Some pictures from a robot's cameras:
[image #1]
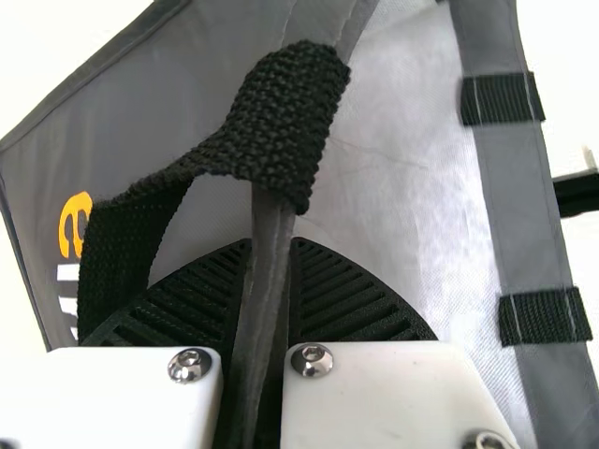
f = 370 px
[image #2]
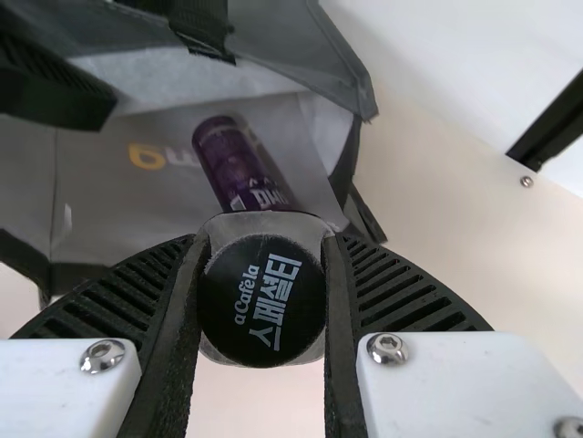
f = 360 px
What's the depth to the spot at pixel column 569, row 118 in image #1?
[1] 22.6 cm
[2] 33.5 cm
[2] 33.5 cm
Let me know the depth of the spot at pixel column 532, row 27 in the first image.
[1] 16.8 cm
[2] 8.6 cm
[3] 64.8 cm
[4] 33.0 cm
[4] 33.0 cm
